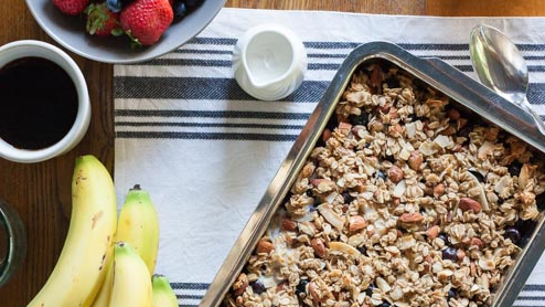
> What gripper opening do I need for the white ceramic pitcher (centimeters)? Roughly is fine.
Approximately 6 centimeters.
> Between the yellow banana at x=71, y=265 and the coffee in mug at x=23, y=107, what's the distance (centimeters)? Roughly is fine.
About 14 centimeters apart.
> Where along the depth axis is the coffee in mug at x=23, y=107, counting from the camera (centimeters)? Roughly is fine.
I'd say 99 centimeters.
